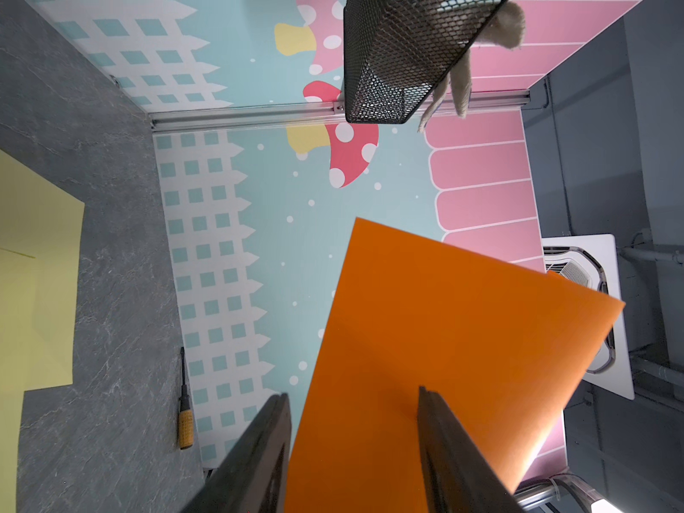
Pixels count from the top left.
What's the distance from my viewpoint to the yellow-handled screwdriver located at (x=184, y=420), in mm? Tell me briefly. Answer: Measured from the camera, the yellow-handled screwdriver located at (x=184, y=420) is 509 mm away.
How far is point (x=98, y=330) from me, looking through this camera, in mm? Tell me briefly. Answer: In camera coordinates, point (x=98, y=330) has a depth of 347 mm.
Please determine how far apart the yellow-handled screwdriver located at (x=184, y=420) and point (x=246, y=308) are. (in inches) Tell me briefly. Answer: Measured in 3D, the distance from the yellow-handled screwdriver located at (x=184, y=420) to point (x=246, y=308) is 9.1 in.
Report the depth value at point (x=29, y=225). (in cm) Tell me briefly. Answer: Point (x=29, y=225) appears at a camera distance of 27.4 cm.
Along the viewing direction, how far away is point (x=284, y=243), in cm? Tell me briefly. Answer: Point (x=284, y=243) lies at roughly 68.7 cm from the camera.
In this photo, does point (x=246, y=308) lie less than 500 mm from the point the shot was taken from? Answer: nope
